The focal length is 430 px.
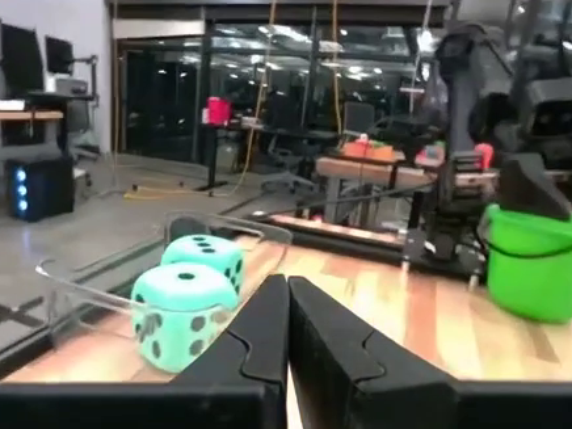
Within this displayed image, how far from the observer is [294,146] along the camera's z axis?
5207 millimetres

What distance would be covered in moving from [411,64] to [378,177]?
3.111 meters

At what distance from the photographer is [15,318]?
1969 millimetres

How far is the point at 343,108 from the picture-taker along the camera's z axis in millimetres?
4865

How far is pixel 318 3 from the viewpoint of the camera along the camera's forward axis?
190.16 inches

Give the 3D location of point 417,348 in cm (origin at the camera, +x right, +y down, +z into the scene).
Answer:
(15.0, 15.3, 49.5)

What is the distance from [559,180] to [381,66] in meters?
4.666

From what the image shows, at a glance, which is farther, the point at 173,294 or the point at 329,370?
the point at 173,294

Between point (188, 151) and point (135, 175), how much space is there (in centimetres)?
77.1

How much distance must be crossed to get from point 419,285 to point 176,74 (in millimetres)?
5481

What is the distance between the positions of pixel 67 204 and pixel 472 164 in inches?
151.77

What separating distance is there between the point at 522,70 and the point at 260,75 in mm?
4991

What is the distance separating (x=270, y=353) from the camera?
0.064 metres

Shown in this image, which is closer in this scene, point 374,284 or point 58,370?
point 58,370

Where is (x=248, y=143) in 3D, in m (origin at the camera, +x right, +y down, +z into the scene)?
(-0.481, -0.893, 5.371)

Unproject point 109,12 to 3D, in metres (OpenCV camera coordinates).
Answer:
(-2.336, -2.677, 5.459)

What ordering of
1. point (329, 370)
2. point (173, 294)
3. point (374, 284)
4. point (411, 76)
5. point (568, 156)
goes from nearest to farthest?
point (329, 370)
point (173, 294)
point (568, 156)
point (374, 284)
point (411, 76)

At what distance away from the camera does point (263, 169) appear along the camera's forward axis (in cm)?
544.2

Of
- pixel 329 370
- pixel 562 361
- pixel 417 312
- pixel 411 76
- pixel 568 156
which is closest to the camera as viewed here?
pixel 329 370

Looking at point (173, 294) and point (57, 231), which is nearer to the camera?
point (173, 294)

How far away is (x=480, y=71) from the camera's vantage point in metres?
0.624

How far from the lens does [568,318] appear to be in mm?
595

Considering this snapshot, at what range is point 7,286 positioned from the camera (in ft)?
7.456
